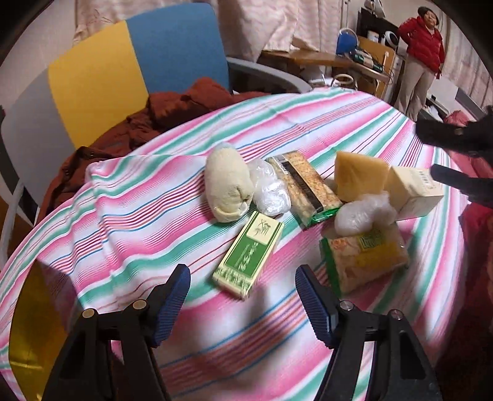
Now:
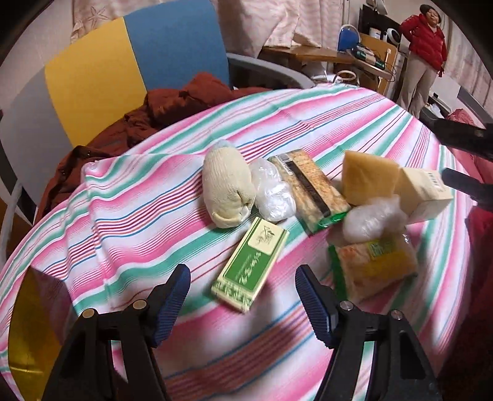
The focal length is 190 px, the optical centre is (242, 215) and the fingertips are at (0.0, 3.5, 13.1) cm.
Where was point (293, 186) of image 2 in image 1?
[288, 184]
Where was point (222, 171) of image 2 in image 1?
[223, 170]
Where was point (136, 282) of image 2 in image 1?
[142, 271]
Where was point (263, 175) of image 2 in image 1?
[260, 174]
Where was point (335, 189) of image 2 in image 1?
[327, 187]
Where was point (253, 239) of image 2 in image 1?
[251, 230]
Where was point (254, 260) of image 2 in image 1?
[252, 249]
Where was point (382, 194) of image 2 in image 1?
[372, 191]
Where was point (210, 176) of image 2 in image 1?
[212, 175]
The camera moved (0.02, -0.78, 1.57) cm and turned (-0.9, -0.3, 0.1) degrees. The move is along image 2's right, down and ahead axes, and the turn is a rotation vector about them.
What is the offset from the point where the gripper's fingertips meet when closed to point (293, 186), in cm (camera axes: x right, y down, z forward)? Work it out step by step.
Same point in image 1: (288, 184)
Lens distortion: small
Without the rotation = (288, 184) rotated by (0.9, 0.3, -0.1) degrees = (289, 181)
Parallax in y = 181 - 186 = -5 px, too small to triangulate
Estimated depth: about 18.7 cm
Right of the camera: about 5.2 cm
Down from the camera: about -2.9 cm
Offset = (right, down, depth) - fingertips = (5.2, -2.9, 18.7) - (0.0, 3.5, 13.1) = (5.2, -6.4, 5.6) cm
Between the fingers? no
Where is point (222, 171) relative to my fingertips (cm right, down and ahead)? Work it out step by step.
Same point in image 1: (223, 170)
Lens distortion: small
Without the rotation = (223, 170) rotated by (0.9, 0.3, -0.1) degrees = (224, 167)
Parallax in y = 167 - 171 = -4 px, too small to triangulate
Estimated depth: about 15.6 cm
Right of the camera = (x - centre x) * depth / focal length = (222 - 242) * 15.6 / 190 = -1.6 cm
Down from the camera = (y - centre y) * depth / focal length = (171 - 215) * 15.6 / 190 = -3.6 cm
Offset = (right, down, depth) - fingertips = (-1.6, -3.6, 15.6) - (0.0, 3.5, 13.1) = (-1.6, -7.1, 2.5) cm
Between the fingers? no
